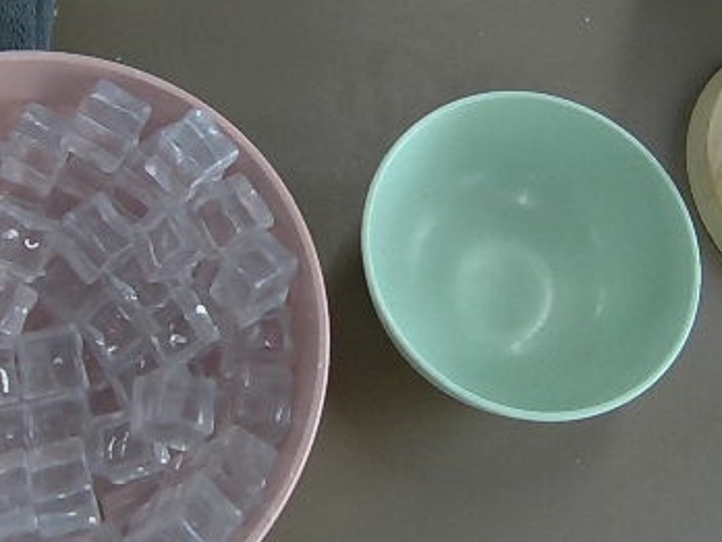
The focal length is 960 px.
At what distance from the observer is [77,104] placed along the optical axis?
33.7 cm

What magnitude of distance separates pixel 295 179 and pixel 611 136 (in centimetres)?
13.7

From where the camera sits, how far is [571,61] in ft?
1.54

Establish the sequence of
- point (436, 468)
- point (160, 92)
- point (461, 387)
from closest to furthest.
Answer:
point (160, 92) < point (461, 387) < point (436, 468)

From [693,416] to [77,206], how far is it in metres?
0.27

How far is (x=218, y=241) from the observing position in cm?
32.8

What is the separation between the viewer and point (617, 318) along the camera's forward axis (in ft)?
1.31

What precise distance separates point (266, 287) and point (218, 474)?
0.206 feet

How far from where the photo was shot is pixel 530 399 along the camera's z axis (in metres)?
0.38

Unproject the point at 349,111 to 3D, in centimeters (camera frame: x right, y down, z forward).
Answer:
(-0.5, -7.5, 44.4)

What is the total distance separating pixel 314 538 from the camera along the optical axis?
387 millimetres

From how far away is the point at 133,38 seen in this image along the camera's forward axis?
1.440 feet

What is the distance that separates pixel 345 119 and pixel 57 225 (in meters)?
0.15

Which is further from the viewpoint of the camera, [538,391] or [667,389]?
[667,389]

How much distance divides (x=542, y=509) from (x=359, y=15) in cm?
24.1

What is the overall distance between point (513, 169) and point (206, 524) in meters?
0.20

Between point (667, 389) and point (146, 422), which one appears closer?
point (146, 422)

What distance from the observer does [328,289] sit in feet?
1.37

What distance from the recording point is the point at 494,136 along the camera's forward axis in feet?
1.32

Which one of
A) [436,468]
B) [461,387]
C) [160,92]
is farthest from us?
[436,468]

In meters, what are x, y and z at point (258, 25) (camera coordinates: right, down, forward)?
(-0.049, -0.117, 0.450)

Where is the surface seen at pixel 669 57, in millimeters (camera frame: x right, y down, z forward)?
(154, -107, 479)

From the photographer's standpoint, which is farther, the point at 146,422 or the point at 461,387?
the point at 461,387
